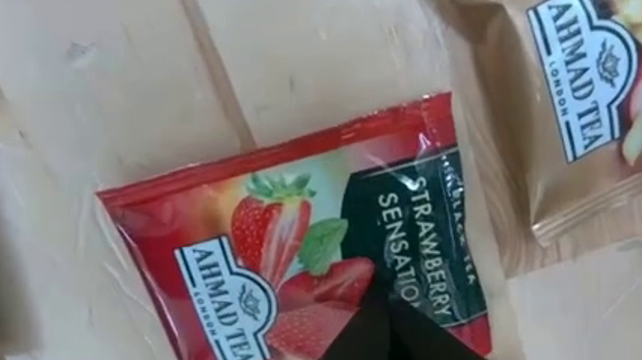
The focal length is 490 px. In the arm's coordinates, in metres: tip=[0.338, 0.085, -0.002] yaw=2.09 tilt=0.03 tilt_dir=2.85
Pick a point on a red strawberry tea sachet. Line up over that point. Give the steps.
Red strawberry tea sachet: pixel (293, 265)
Going straight down, the gripper lands at: (383, 298)
Error right in the image ≈ -0.020 m
Error up in the image ≈ 0.011 m
Image right, in the arm's axes = (cos(yaw), sin(yaw)) = (cos(2.09), sin(2.09)) = (-0.496, 0.868)
Image up, in the arm's axes = (-sin(yaw), cos(yaw)) = (-0.868, -0.496)
Move = error right · image right + error up · image up = -0.020 · (-0.496, 0.868) + 0.011 · (-0.868, -0.496) = (0.000, -0.023) m
Goal = tip + move = (0.338, 0.085) + (0.000, -0.023) = (0.338, 0.062) m
Length of the move = √(0.000² + (-0.023)²) = 0.023 m
Lined up to begin with (within 0.02 m)? 0.023 ≥ 0.02, so no
